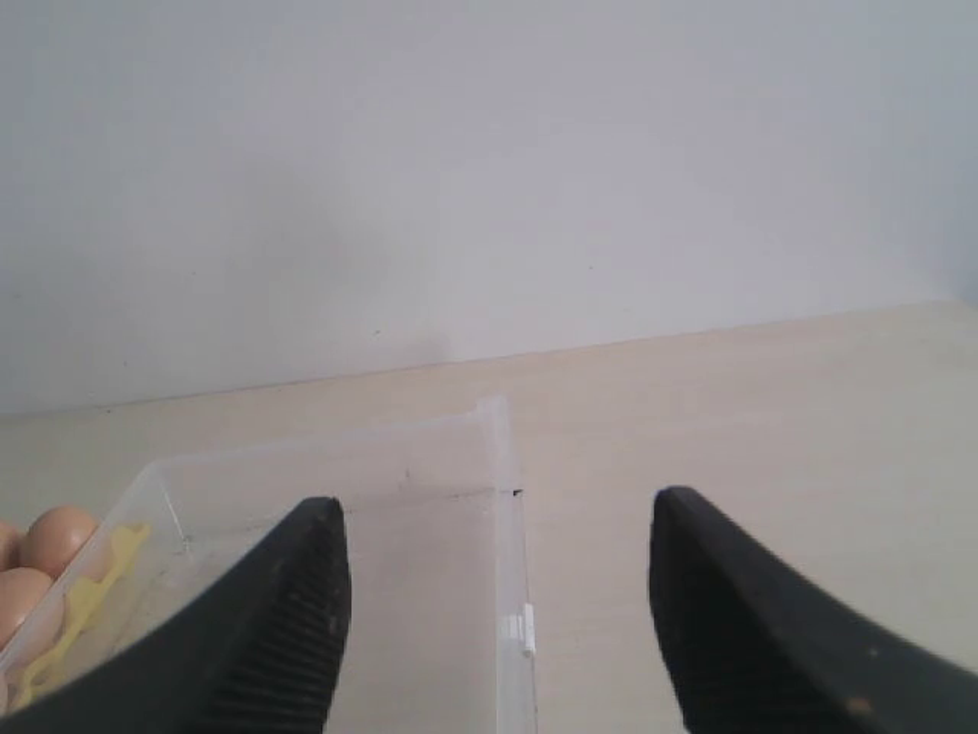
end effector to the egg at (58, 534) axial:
25.4 cm.
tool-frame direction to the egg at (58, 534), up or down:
Down.
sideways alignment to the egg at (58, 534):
23.2 cm left.
